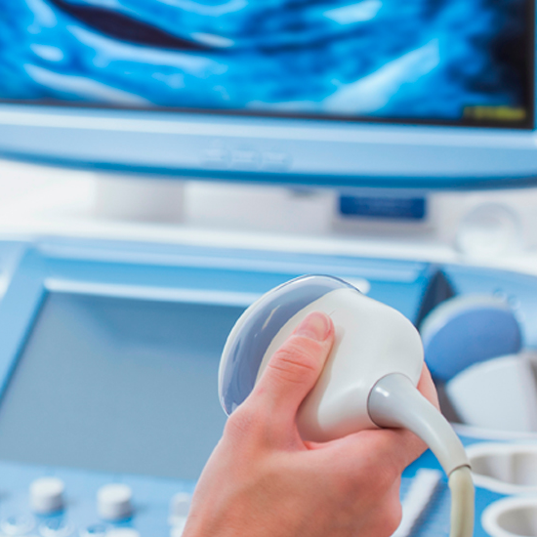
Tell me the distance from the viewpoint to the surface at (4, 365).
1) 2783 mm
2) 1121 mm
3) 4385 mm
4) 1766 mm
Answer: 2)
Tell me the distance from the viewpoint to the monitor support arm.
1) 1285 mm
2) 459 mm
3) 274 mm
4) 768 mm
Answer: 1)
Tell me the distance from the viewpoint to the surface at (478, 71).
1) 1110 mm
2) 679 mm
Answer: 1)
Tell me the distance from the viewpoint to the surface at (139, 145).
1) 1207 mm
2) 254 mm
3) 2630 mm
4) 554 mm
Answer: 1)
Tell me the distance from the viewpoint to the surface at (400, 368).
1) 317 mm
2) 487 mm
3) 746 mm
Answer: 3)
